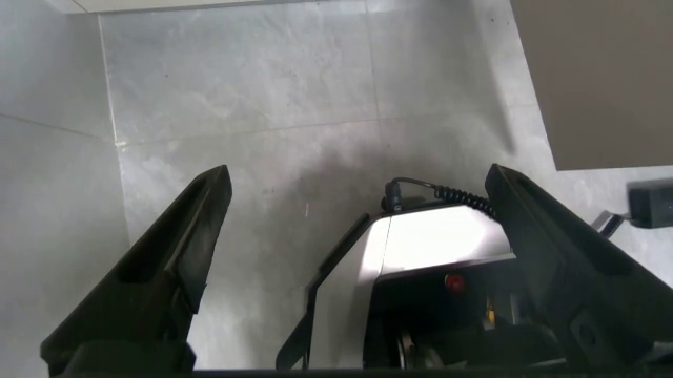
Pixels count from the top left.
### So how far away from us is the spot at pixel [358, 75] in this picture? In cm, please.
77.4 cm.

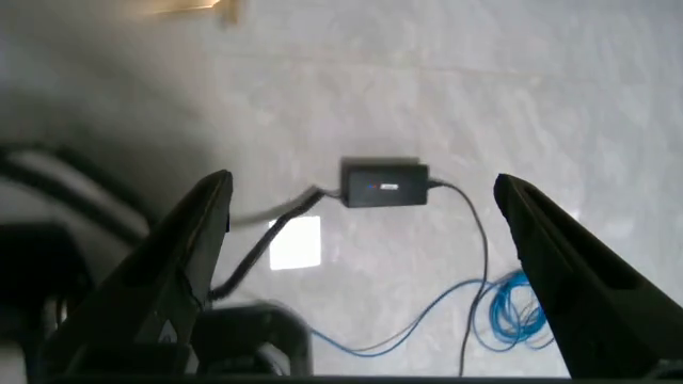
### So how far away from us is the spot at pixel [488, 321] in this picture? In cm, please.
101.5 cm.

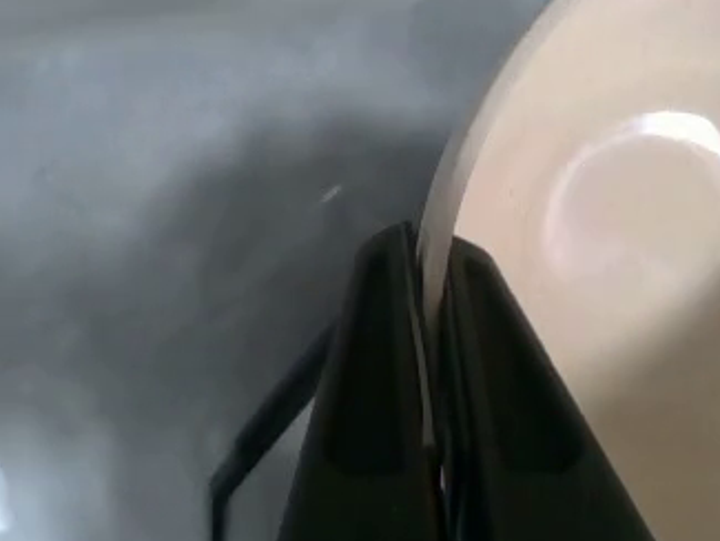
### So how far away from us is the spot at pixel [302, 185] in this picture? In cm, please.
68.5 cm.

